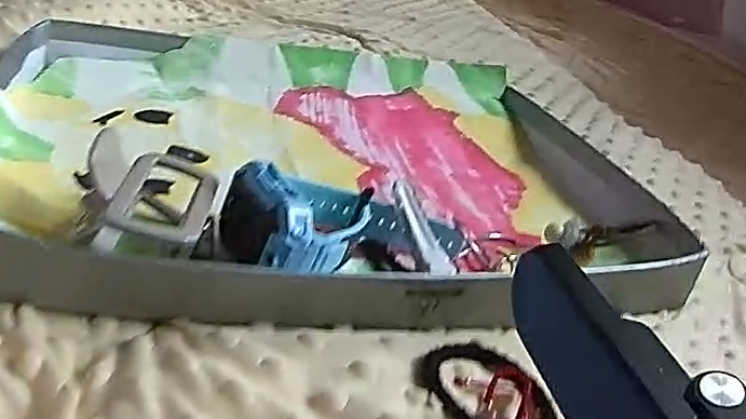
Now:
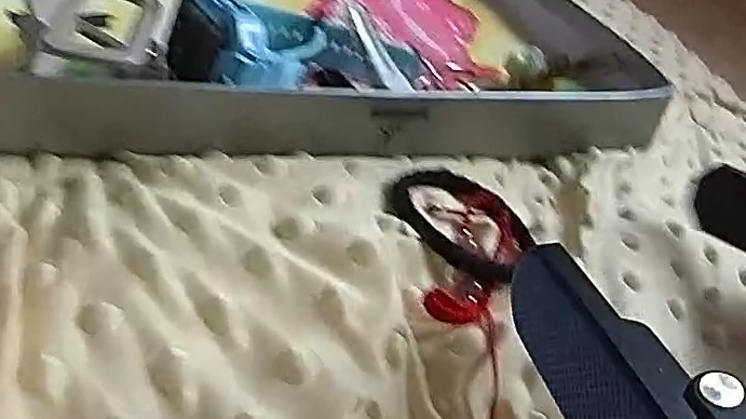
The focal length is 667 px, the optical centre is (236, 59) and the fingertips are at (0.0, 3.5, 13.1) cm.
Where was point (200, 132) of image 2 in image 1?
[246, 308]
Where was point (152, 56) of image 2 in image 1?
[206, 230]
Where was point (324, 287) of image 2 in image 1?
out of view
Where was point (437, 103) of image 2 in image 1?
[472, 282]
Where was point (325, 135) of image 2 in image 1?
[364, 312]
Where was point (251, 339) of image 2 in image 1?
out of view
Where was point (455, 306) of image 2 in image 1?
out of view
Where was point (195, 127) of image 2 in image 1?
[242, 305]
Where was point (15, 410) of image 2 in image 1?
out of view
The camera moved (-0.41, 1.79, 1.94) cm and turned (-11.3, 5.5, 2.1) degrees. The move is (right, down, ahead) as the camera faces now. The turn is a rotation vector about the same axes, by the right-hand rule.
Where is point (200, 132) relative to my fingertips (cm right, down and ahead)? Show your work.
Same point in image 1: (246, 308)
Lens distortion: too large to triangulate
Depth by eye ≈ 21.3 cm
Right of the camera = (x - centre x) × depth / focal length = (200 - 236) × 21.3 / 667 = -1.1 cm
Down from the camera = (y - centre y) × depth / focal length = (132 - 59) × 21.3 / 667 = 2.3 cm
From the fingertips = (right, down, depth) - fingertips = (-1.1, 2.3, 21.3) - (0.0, 3.5, 13.1) = (-1.1, -1.2, 8.2) cm
Is that point where the fingertips would close? no
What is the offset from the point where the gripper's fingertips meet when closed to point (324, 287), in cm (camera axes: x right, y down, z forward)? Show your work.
Same point in image 1: out of view, so can't triangulate
Depth by eye ≈ 17.1 cm
Right of the camera ≈ 2.4 cm
Down from the camera ≈ 6.1 cm
From the fingertips = (right, down, depth) - fingertips = (2.4, 6.1, 17.1) - (0.0, 3.5, 13.1) = (2.4, 2.6, 4.0) cm
Is that point where the fingertips would close? no
